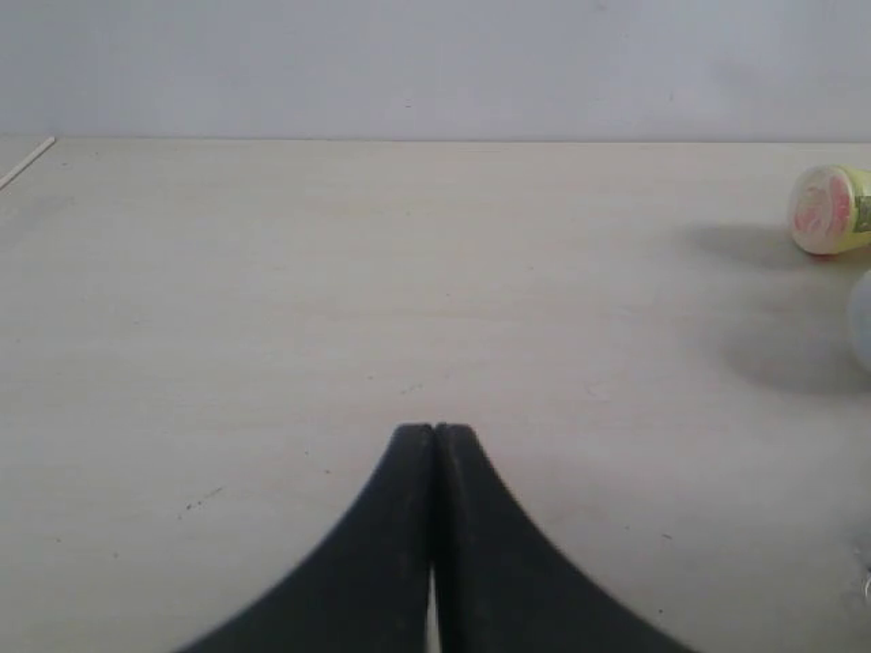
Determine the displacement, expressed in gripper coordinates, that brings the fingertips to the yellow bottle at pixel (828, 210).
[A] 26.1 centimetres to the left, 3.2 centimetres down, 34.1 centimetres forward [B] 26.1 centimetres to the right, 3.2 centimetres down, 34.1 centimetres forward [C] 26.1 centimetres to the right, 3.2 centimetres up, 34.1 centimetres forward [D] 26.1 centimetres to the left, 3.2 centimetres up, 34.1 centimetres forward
B
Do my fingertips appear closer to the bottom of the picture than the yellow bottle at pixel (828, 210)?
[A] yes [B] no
A
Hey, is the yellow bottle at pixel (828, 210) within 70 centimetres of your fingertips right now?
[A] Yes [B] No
A
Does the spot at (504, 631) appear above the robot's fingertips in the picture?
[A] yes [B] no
B
